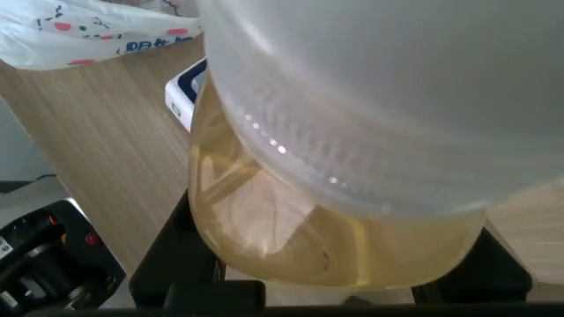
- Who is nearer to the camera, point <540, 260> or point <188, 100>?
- point <188, 100>
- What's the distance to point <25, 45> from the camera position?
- 29.9 centimeters
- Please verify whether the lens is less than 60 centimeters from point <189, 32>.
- yes
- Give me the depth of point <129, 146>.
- 36.3 centimeters
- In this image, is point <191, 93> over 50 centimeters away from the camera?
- no
